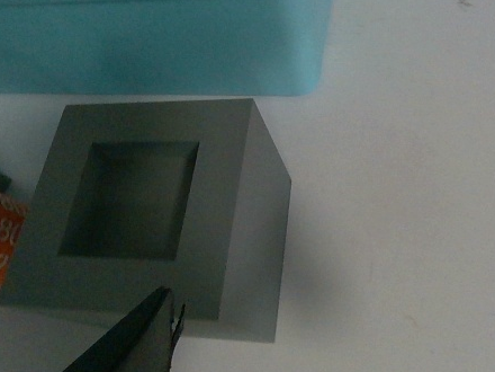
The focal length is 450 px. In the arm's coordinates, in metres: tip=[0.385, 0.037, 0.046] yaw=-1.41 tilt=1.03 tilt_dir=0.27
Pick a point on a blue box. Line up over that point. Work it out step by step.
Blue box: pixel (61, 3)
Where the gripper would land: (363, 365)
Gap right in the image ≈ -0.138 m
Gap up in the image ≈ 0.157 m
Image right, in the arm's axes = (cos(yaw), sin(yaw)) = (cos(-1.41), sin(-1.41)) = (0.160, -0.987)
Image up, in the arm's axes = (-sin(yaw), cos(yaw)) = (0.987, 0.160)
Move = gap right * image right + gap up * image up = -0.138 * (0.160, -0.987) + 0.157 * (0.987, 0.160) = (0.133, 0.161) m
Target = tip + move = (0.385, 0.037) + (0.133, 0.161) = (0.518, 0.198) m
Length of the move = sqrt(0.133^2 + 0.161^2) = 0.209 m
Lined up before moving (within 0.02 m)? 0.209 >= 0.02, so no
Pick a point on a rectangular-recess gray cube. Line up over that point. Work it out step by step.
Rectangular-recess gray cube: pixel (159, 193)
Where the gripper would land: (363, 365)
Gap right in the image ≈ -0.080 m
Gap up in the image ≈ 0.060 m
Image right, in the arm's axes = (cos(yaw), sin(yaw)) = (cos(-1.41), sin(-1.41)) = (0.160, -0.987)
Image up, in the arm's axes = (-sin(yaw), cos(yaw)) = (0.987, 0.160)
Move = gap right * image right + gap up * image up = -0.080 * (0.160, -0.987) + 0.060 * (0.987, 0.160) = (0.046, 0.089) m
Target = tip + move = (0.385, 0.037) + (0.046, 0.089) = (0.431, 0.126) m
Length of the move = sqrt(0.046^2 + 0.089^2) = 0.100 m
Lined up before moving (within 0.02 m)? 0.100 >= 0.02, so no
